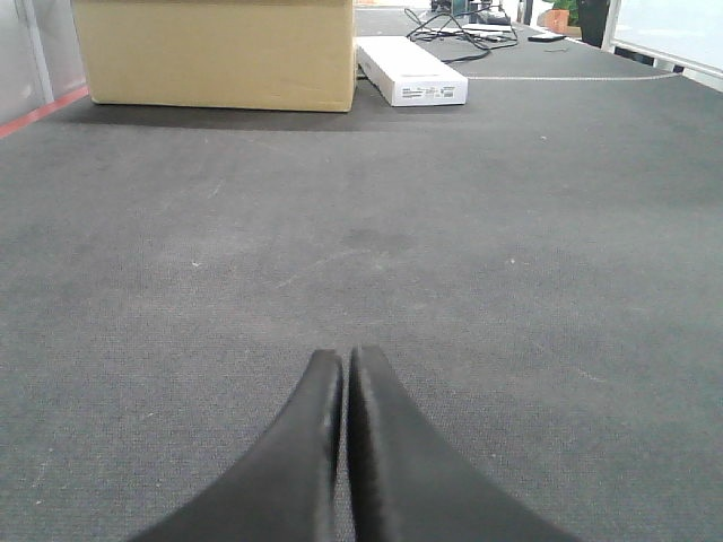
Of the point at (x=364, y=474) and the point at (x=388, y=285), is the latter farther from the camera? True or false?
True.

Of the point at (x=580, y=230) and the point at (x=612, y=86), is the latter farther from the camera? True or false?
True.

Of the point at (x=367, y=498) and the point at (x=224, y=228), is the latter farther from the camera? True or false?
True.

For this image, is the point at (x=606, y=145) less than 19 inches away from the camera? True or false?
False.

